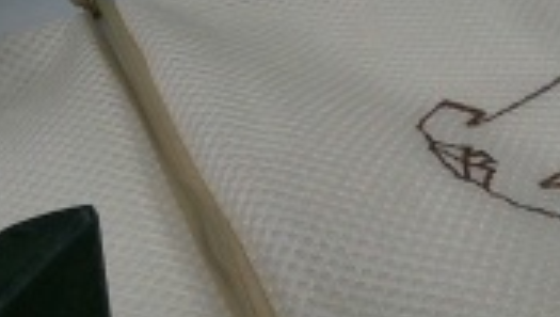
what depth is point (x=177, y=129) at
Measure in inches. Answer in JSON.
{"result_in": 8.1}
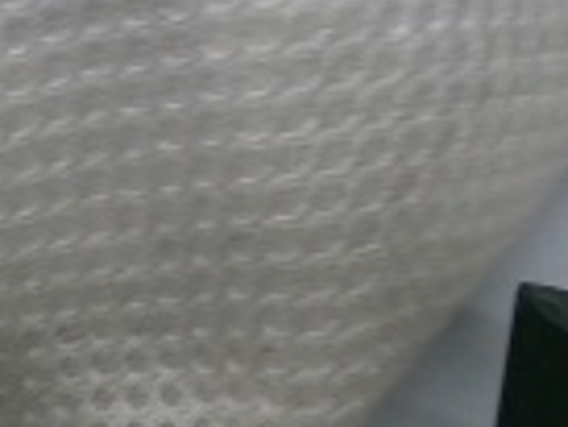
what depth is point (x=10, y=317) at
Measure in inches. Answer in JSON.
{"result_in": 3.7}
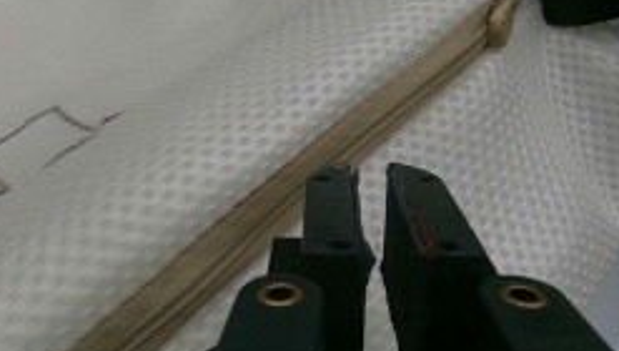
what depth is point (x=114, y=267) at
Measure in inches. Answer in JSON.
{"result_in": 3.7}
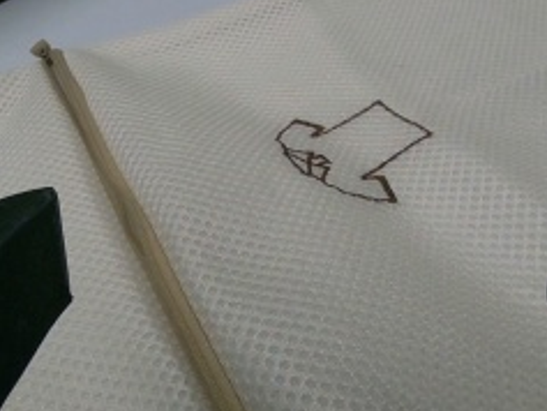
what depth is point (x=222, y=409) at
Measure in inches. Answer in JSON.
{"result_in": 5.4}
